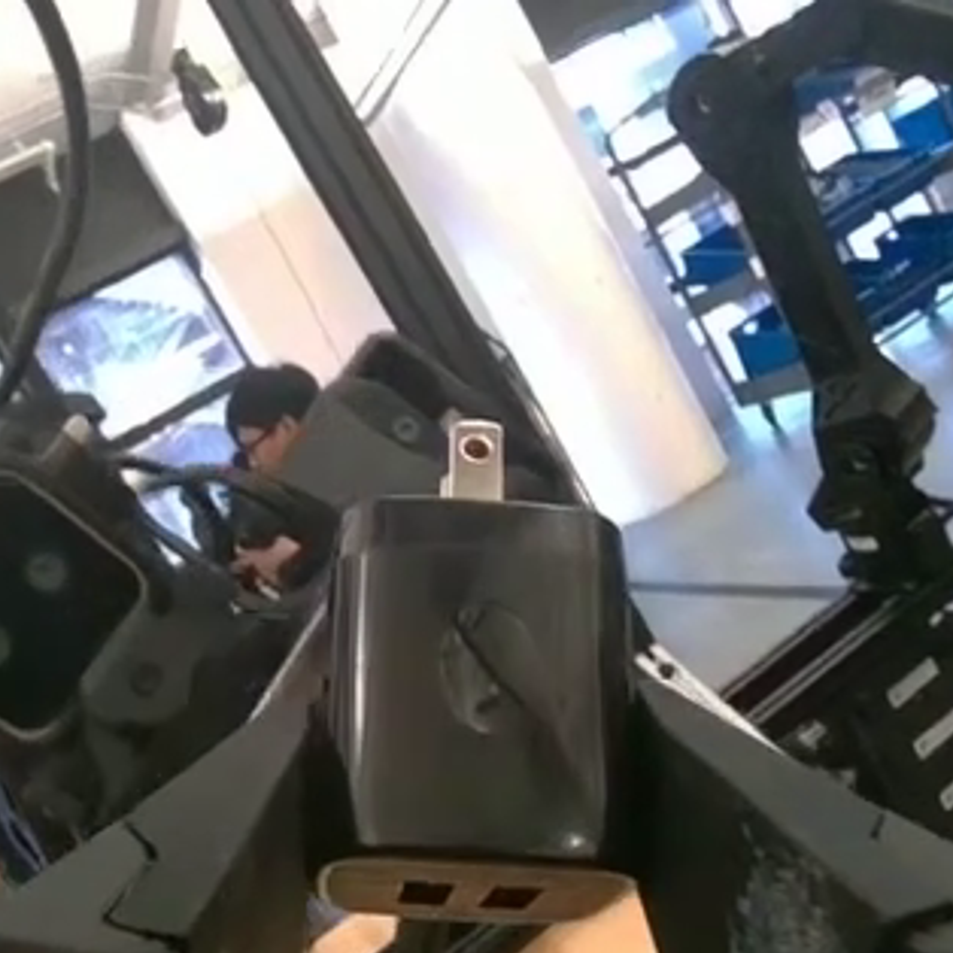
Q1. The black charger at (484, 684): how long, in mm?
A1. About 54 millimeters, I think.

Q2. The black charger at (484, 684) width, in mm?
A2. roughly 28 millimeters

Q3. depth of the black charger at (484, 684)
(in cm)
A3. Somewhere near 9.1 centimeters.

